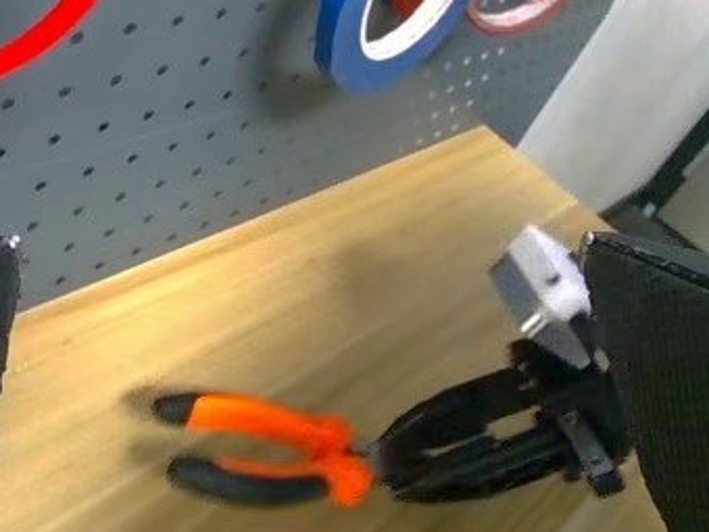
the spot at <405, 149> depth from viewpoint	623 millimetres
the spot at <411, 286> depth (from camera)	519 millimetres
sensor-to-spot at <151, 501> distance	350 millimetres
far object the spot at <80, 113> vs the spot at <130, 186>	the spot at <130, 186>
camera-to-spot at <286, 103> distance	448 millimetres
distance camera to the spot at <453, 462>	364 millimetres
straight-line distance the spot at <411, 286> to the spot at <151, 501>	225 millimetres
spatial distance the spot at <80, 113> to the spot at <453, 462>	218 millimetres
